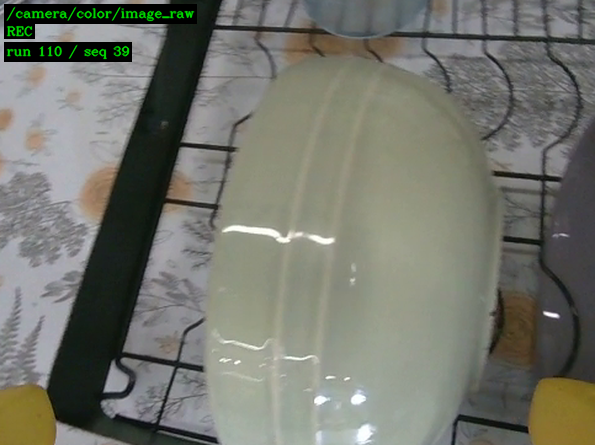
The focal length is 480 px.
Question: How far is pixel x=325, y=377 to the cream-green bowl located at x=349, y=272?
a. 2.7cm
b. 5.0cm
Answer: a. 2.7cm

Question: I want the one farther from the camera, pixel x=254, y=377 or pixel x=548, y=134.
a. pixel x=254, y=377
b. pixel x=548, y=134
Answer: b. pixel x=548, y=134

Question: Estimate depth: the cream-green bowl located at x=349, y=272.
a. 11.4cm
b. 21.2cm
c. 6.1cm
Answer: a. 11.4cm

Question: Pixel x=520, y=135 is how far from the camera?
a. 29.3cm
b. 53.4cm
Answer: a. 29.3cm

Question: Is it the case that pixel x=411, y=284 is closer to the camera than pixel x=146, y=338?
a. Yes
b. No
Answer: a. Yes

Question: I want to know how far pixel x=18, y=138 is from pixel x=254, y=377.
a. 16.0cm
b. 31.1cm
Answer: b. 31.1cm

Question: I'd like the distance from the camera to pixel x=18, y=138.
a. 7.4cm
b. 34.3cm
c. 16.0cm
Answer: b. 34.3cm

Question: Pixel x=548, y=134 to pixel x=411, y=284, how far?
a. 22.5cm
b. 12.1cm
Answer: a. 22.5cm

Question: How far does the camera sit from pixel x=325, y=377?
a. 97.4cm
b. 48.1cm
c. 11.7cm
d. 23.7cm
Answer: c. 11.7cm

